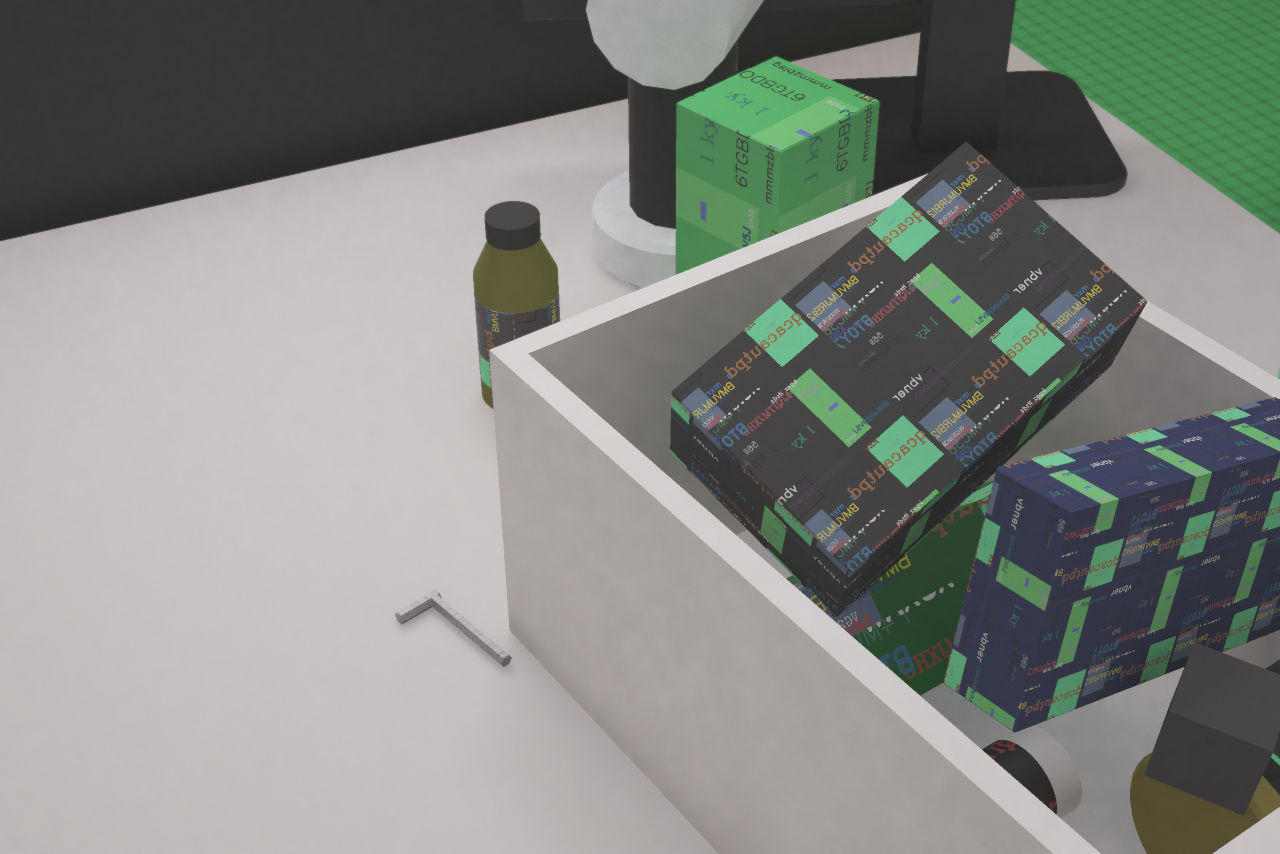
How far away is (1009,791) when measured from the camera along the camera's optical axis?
59.5 cm

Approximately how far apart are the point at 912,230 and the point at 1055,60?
2.12 meters

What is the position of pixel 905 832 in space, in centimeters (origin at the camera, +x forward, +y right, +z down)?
(64.7, 9.4, 14.4)

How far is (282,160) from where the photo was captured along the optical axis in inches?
49.76

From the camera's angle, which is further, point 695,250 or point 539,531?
point 695,250

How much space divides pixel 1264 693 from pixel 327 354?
0.60 metres

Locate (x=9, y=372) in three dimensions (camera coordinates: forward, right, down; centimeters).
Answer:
(107.1, -37.1, -3.2)

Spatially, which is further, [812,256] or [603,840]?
[812,256]

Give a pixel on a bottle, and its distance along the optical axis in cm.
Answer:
(512, 282), 98.2 cm

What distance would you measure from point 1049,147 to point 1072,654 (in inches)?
25.85

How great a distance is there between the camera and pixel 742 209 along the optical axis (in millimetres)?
932

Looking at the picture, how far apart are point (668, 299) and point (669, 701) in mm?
183

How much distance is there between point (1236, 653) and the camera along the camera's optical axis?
2.748 ft

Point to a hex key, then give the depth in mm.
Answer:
(456,621), 895 mm

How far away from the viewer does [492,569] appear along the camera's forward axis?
0.93 m

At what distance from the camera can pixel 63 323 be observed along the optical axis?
1.11 metres

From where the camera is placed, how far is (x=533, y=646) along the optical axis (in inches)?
34.59

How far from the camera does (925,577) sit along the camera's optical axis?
780mm

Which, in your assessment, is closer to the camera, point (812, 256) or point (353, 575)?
point (812, 256)
